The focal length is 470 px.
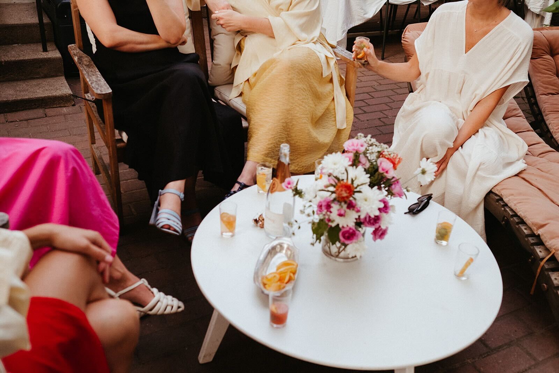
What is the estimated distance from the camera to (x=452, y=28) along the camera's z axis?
239 centimetres

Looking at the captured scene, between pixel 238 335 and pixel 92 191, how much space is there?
2.47ft

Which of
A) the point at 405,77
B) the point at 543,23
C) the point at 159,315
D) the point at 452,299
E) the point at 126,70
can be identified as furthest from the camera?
the point at 543,23

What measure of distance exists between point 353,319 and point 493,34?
5.48ft

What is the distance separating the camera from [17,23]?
12.7ft

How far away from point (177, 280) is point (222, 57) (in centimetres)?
123

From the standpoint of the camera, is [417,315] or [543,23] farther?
[543,23]

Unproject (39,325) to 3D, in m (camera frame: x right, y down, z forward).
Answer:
(-0.51, 0.29, 1.00)

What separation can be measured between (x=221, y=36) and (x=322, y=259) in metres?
1.54

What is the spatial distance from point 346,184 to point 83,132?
8.13ft

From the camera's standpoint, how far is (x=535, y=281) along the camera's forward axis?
1.92m

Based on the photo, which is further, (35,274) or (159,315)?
(159,315)

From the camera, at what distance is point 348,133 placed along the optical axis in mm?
2664

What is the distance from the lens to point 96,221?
1460mm

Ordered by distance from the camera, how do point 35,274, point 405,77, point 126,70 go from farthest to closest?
point 405,77
point 126,70
point 35,274

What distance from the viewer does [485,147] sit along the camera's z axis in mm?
2215

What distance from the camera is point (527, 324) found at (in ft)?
6.28

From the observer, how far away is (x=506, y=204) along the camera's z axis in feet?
6.81

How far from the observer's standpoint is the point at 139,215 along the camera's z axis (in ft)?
7.93

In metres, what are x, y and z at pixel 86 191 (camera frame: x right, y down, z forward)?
(-0.59, 0.02, 1.44)

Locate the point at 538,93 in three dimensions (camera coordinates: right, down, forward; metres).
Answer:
(1.53, -0.55, 2.78)

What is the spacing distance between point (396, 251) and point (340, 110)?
3.93 feet

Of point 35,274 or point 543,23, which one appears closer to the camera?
point 35,274
